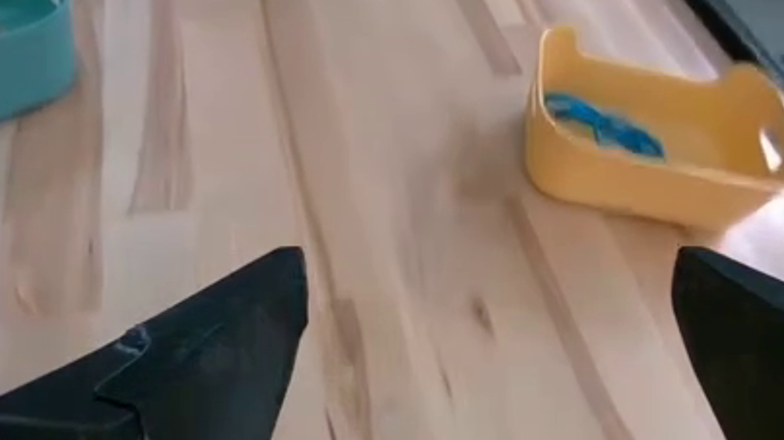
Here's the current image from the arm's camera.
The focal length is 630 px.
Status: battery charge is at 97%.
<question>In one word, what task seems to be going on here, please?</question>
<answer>Sorting</answer>
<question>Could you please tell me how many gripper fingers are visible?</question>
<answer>Two gripper fingers.</answer>
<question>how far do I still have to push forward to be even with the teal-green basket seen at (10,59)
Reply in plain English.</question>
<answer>The teal-green basket seen at (10,59) lies ahead of the gripper tips, along the gripper axis, by 20.7 cm.</answer>
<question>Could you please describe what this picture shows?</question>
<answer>Two dark gripper fingers are above a light wooden surface, with a yellow-orange container holding a shiny blue item on the right and part of a teal container at the upper left.</answer>
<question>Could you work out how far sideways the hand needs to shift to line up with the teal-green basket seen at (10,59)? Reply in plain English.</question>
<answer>Relative to the jaws, the side-to-side position of the teal-green basket seen at (10,59) is 22.1 cm left.</answer>
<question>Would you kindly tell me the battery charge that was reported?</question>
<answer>The reported battery charge is 97%.</answer>
